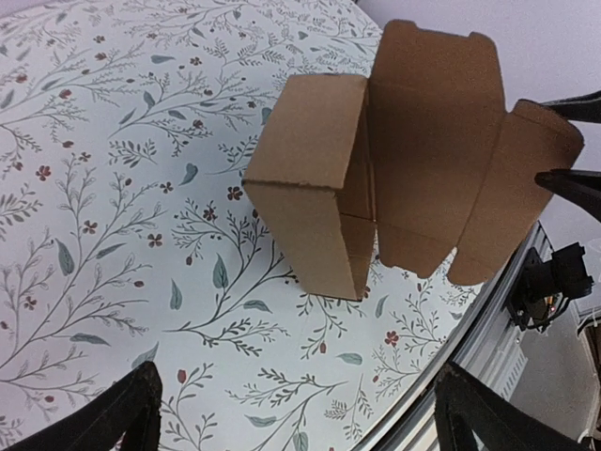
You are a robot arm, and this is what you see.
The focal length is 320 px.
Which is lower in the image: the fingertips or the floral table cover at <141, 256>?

The fingertips.

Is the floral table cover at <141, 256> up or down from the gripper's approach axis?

Down.

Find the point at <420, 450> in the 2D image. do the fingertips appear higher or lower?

Higher.

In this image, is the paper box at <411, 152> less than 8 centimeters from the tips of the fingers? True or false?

False.

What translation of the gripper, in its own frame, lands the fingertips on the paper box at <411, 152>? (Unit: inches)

Right: 3.2 inches, up: 1.6 inches and forward: 6.2 inches.

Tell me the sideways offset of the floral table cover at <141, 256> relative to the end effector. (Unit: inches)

Left: 5.4 inches.

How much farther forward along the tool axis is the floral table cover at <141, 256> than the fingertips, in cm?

~15.6 centimeters.

